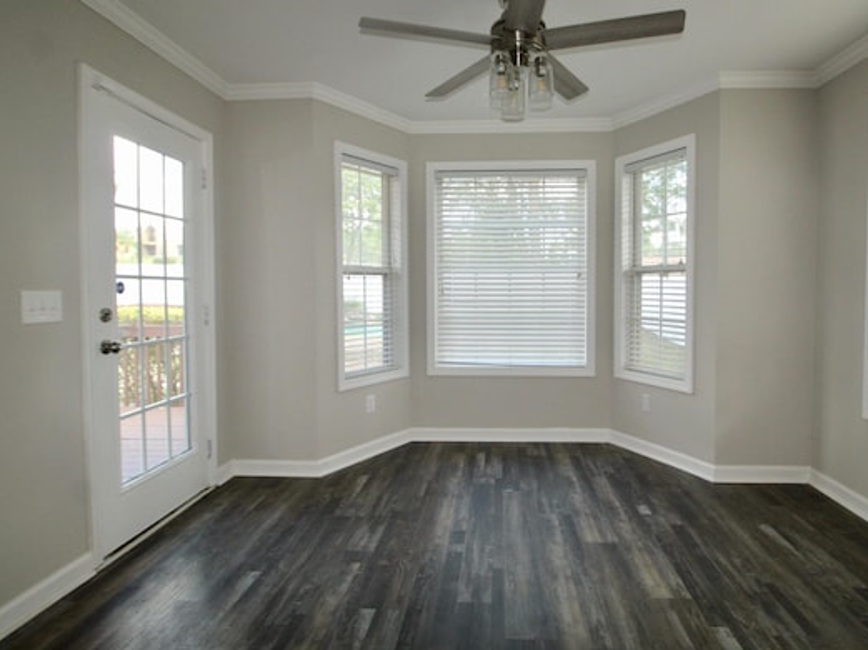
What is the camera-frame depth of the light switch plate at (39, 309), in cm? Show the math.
Edge pixels: (20, 306), (63, 306)
Actual size parallel to the image plane ≈ 16.9 cm
Size in pixels = 63 - 20 = 43 px
Focal length ≈ 510 px
Distance = focal length * actual size / size in pixels = 510 * 16.9 / 43 = 200.4 cm
